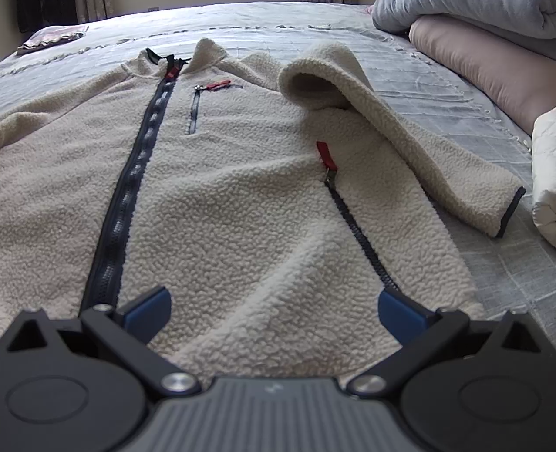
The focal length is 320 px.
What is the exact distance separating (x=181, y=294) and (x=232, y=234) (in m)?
0.064

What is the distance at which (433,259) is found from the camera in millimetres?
226

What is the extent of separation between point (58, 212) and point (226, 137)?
0.202 meters

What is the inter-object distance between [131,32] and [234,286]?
109.4 cm

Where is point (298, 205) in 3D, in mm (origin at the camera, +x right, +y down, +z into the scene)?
(17, -18, 282)

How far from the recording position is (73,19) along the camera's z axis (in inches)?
65.41

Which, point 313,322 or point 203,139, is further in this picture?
point 203,139

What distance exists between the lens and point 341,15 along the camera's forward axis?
3.599 feet

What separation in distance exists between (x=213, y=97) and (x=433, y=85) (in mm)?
447

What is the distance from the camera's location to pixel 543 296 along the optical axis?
0.220m

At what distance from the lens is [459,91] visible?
55.4 centimetres

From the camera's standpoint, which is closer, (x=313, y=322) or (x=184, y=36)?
(x=313, y=322)

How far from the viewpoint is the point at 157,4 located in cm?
190.2

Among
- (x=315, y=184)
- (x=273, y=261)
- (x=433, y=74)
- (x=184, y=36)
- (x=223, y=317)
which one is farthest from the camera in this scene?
(x=184, y=36)

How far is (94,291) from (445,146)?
41.6cm

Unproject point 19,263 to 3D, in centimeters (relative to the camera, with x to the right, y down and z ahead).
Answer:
(-23.0, 3.7, 22.0)

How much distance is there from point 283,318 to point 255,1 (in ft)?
8.447

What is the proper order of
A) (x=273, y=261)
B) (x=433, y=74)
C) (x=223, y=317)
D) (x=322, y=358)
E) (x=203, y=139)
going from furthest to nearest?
(x=433, y=74)
(x=203, y=139)
(x=273, y=261)
(x=223, y=317)
(x=322, y=358)

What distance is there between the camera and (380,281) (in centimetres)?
22.3

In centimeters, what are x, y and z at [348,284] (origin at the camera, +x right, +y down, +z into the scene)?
(4.9, 4.1, 21.9)

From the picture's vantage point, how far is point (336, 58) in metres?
0.373

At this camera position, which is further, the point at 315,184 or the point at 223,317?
the point at 315,184

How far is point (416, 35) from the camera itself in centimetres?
73.6
